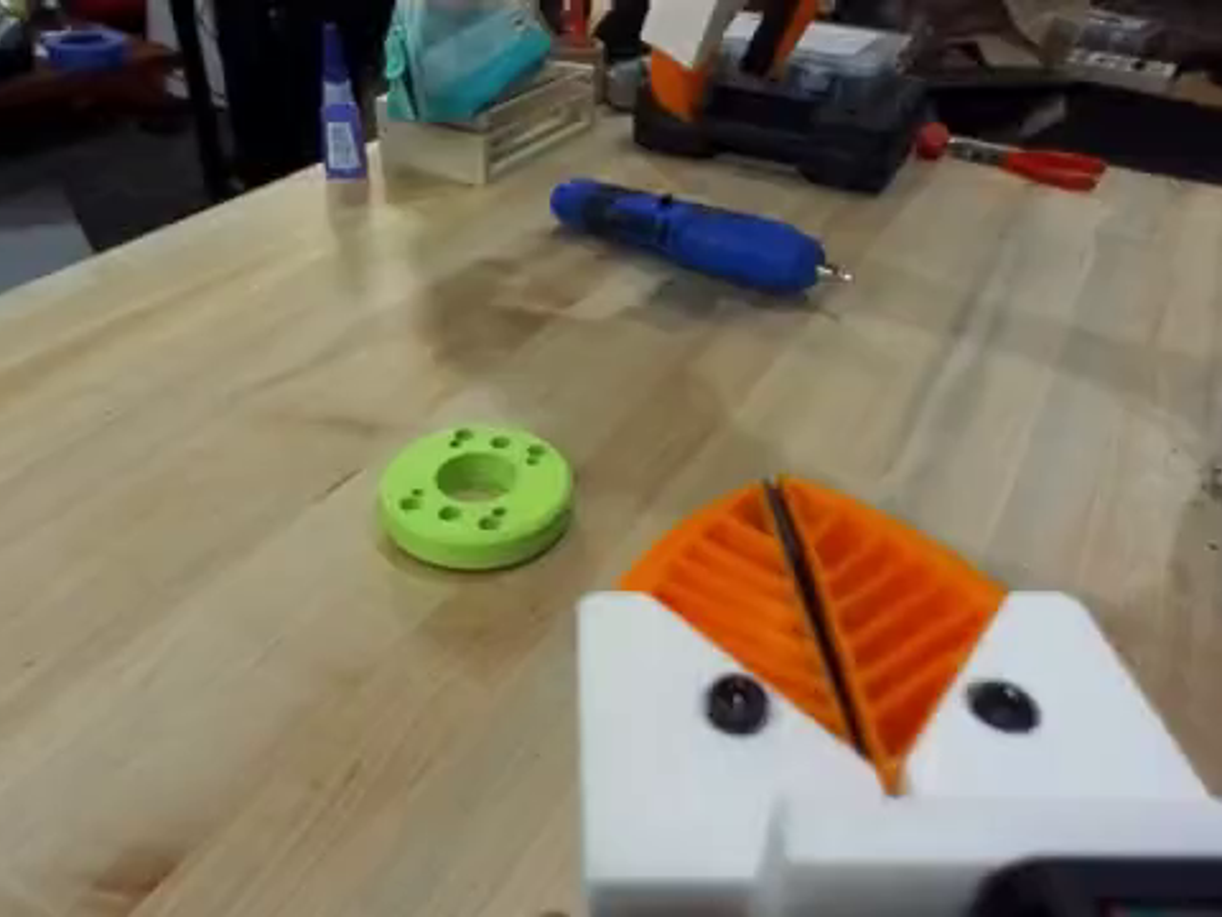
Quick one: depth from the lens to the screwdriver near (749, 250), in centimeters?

61

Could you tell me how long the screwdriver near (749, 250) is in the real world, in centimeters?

22

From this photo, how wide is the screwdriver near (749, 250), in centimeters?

4

